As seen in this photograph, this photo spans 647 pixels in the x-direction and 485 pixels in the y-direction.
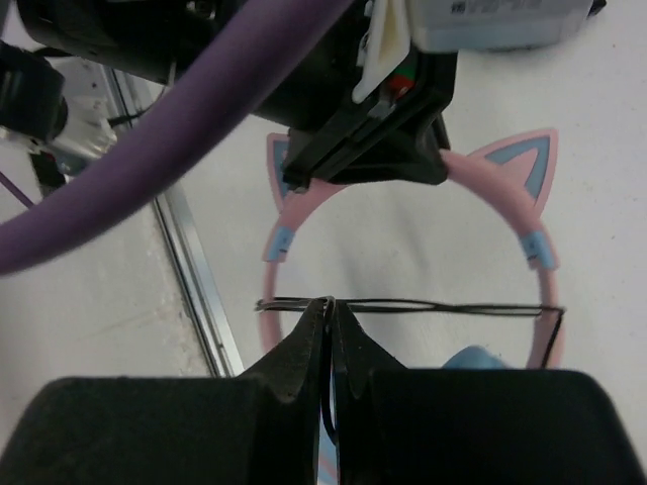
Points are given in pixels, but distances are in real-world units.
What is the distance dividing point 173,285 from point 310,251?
0.167 metres

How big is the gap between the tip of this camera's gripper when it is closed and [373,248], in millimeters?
315

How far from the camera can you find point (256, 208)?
470mm

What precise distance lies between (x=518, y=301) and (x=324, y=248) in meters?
0.227

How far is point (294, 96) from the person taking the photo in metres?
0.143

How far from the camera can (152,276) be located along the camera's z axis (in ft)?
1.534

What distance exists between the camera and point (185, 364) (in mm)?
459

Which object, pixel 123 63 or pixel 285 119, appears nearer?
pixel 123 63

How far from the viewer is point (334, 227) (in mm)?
463

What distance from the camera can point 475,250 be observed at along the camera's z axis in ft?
1.481

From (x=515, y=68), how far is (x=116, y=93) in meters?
0.479

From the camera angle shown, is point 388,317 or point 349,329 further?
point 388,317

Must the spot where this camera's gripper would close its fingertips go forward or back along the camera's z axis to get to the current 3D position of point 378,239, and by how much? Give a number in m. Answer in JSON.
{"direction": "forward", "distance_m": 0.310}

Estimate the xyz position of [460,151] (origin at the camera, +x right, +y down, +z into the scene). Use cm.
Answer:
(15.3, -10.9, 45.9)

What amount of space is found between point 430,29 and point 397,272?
0.376 meters

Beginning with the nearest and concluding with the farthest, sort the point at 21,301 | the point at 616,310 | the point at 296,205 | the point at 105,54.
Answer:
the point at 105,54
the point at 296,205
the point at 616,310
the point at 21,301

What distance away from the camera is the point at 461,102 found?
0.462 metres

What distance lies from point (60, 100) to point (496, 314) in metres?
0.501

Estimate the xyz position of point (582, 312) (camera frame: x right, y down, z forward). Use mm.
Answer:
(284, 75, 440)

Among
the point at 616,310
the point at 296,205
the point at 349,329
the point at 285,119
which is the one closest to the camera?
the point at 349,329

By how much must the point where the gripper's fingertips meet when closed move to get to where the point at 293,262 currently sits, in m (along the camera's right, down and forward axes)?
(-0.039, -0.004, 0.314)

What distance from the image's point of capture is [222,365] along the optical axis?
1.508ft

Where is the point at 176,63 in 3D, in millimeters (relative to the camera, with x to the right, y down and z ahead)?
(-51, -61, 131)

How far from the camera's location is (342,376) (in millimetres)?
82

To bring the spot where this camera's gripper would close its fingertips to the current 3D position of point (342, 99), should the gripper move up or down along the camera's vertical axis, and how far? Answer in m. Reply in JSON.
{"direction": "up", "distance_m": 0.074}

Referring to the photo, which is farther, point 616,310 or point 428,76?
point 616,310

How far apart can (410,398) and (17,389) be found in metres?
0.598
